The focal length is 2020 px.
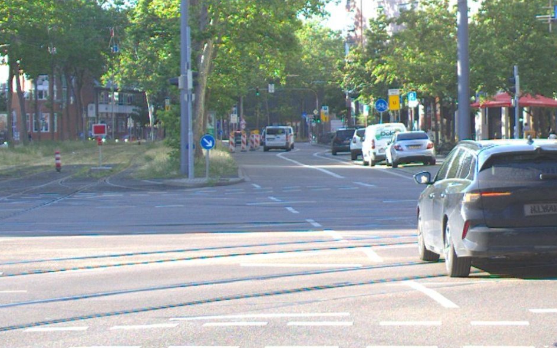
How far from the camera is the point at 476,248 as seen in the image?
20450 millimetres

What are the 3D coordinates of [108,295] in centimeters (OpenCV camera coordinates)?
(-164, 117, 1966)

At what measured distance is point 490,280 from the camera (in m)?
20.4

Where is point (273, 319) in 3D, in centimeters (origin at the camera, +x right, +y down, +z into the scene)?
(-4, 119, 1671)

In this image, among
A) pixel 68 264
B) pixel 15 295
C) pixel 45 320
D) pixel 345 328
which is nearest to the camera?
pixel 345 328

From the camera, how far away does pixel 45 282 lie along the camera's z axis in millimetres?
20943

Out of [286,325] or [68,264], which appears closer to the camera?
[286,325]

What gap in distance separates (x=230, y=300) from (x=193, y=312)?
1.38 metres

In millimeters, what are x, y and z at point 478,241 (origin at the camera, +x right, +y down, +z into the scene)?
(2012, 678, 20308)

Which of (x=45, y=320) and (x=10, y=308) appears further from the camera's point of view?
(x=10, y=308)

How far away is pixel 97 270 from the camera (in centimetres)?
2284

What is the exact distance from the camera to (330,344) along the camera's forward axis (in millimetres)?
14668

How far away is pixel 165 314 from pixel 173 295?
1.96 m

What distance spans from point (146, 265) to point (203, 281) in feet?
9.88

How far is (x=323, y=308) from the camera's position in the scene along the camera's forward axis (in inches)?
697

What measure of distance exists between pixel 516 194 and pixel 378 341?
5.28 meters

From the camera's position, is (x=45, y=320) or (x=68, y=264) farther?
(x=68, y=264)

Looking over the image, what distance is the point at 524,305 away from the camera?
1768 cm

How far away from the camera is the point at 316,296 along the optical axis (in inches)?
755

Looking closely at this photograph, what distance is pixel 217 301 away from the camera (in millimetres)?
18878

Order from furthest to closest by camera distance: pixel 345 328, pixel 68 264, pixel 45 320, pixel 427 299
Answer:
pixel 68 264
pixel 427 299
pixel 45 320
pixel 345 328

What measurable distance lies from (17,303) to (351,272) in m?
4.73

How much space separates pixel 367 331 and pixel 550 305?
104 inches
